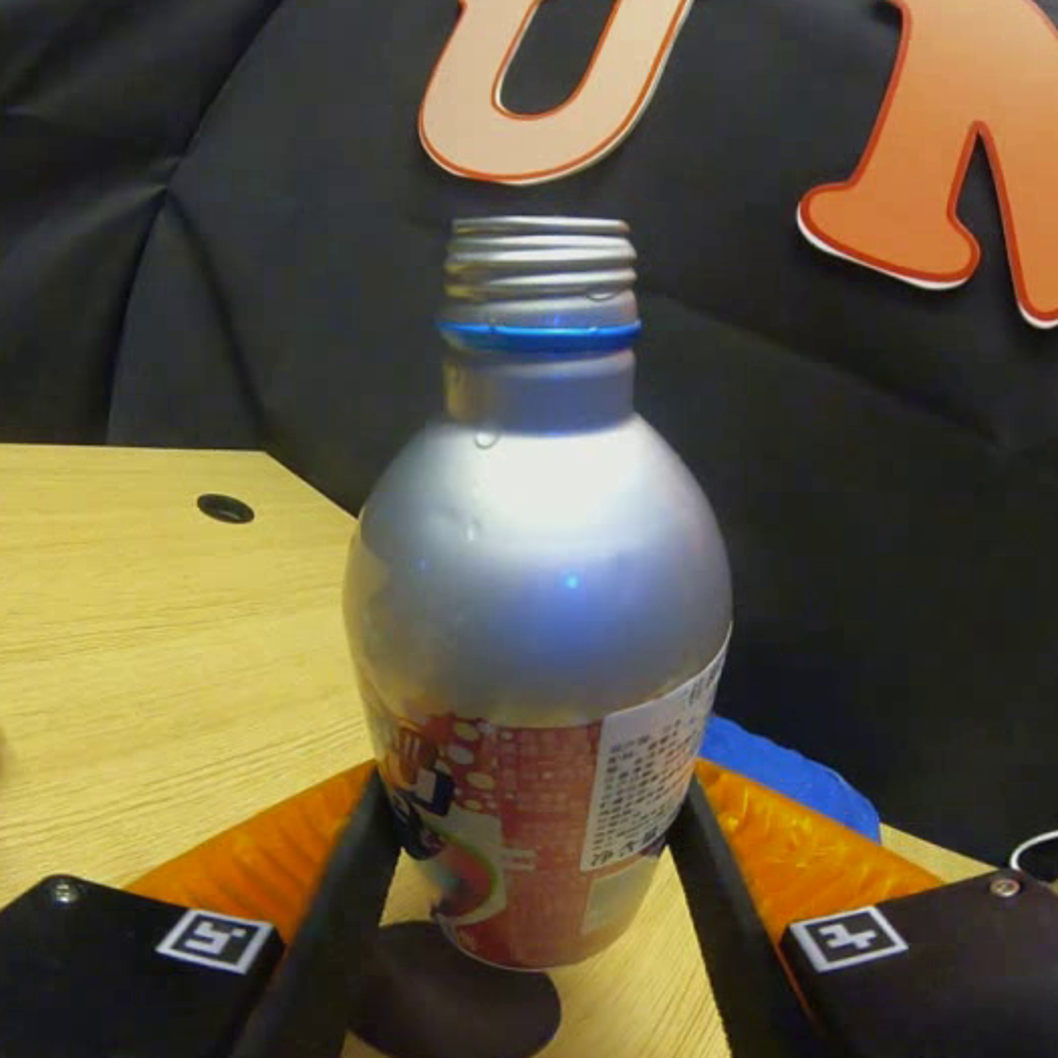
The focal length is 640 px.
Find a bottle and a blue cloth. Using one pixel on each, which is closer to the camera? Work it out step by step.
Bottle: pixel (535, 579), depth ≈ 7.4 cm
Blue cloth: pixel (750, 754), depth ≈ 36.6 cm
Compare the depths: 7.4 < 36.6
Closer: bottle
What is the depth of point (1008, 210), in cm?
26.4
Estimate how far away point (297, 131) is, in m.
0.559
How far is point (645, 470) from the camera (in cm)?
8.2
